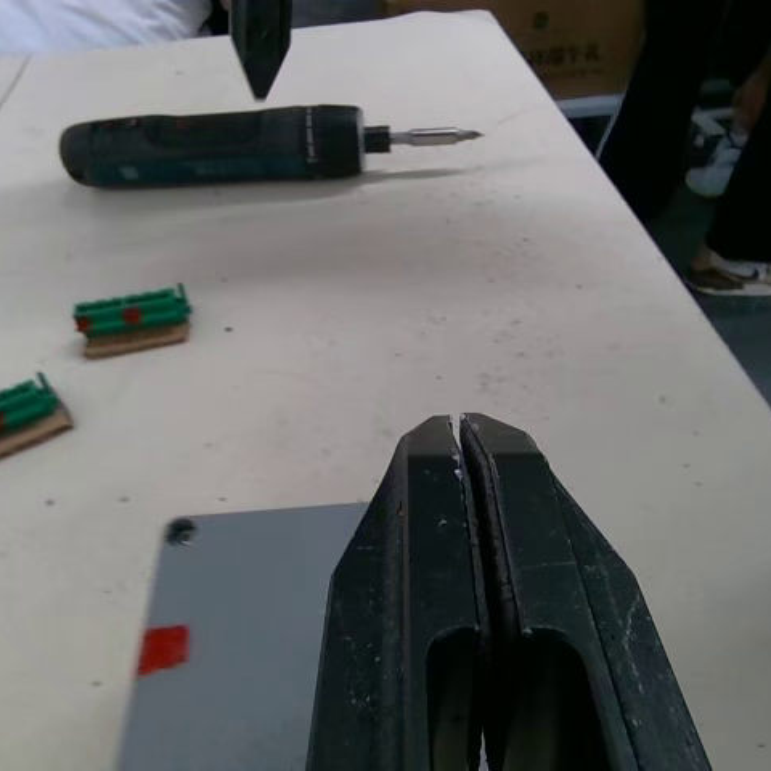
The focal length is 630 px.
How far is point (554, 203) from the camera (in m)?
0.33
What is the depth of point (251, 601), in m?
0.14
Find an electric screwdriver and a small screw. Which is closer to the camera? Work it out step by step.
Electric screwdriver: pixel (322, 140), depth ≈ 33.7 cm
Small screw: pixel (182, 529), depth ≈ 15.5 cm
Depths: 15.5 < 33.7
Closer: small screw
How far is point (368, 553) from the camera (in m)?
0.07
